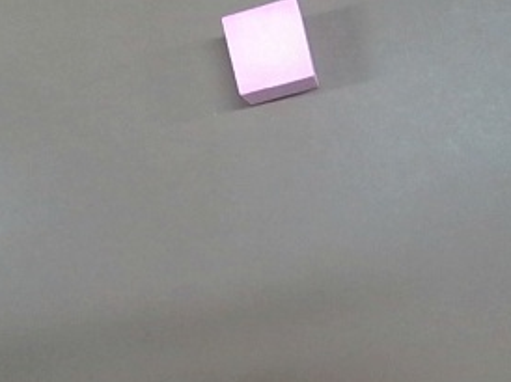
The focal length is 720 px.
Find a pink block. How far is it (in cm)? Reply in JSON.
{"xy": [265, 34], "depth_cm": 55.4}
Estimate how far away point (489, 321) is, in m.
0.623
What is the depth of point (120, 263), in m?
0.642
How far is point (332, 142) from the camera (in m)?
0.615
